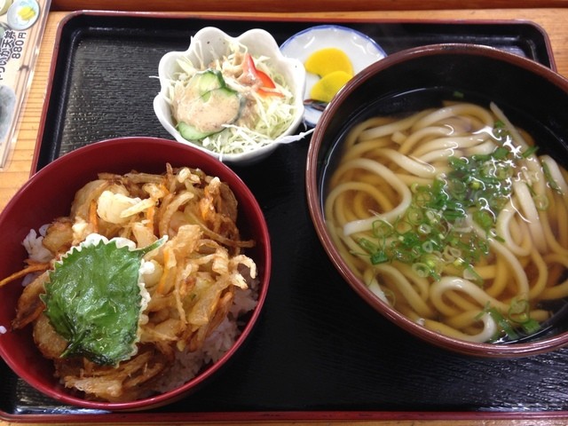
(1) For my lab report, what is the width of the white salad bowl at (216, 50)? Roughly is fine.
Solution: 0.12 m.
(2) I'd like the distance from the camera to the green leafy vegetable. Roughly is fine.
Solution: 0.43 m.
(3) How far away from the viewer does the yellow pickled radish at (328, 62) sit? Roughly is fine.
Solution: 0.60 m.
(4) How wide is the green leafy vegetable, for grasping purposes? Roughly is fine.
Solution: 0.07 m.
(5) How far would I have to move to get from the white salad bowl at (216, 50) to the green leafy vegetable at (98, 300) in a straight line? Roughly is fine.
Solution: 0.25 m.
